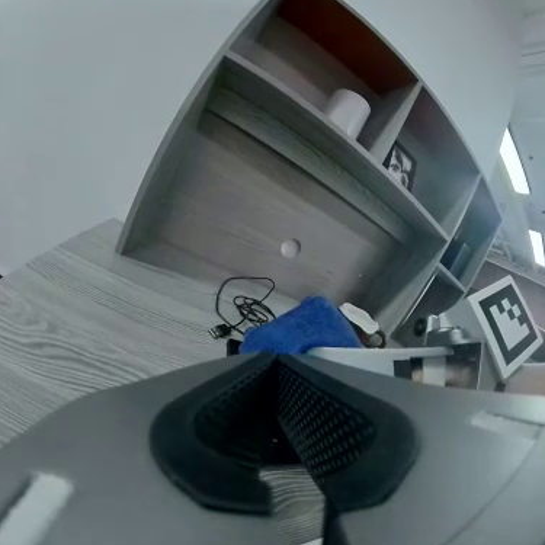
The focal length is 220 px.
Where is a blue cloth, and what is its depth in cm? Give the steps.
Position in the image: (314, 323)
Edges: (246, 331), (348, 320)
Apparent span = √((348 − 246)² + (331 − 320)²) = 103 px
Physical span ≈ 8.8 cm
Depth = focal length × physical span ÷ apparent span = 220 × 8.8 ÷ 103 = 18.8 cm
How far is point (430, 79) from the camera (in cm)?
49.3
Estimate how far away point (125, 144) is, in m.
0.361
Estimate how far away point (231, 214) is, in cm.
45.8
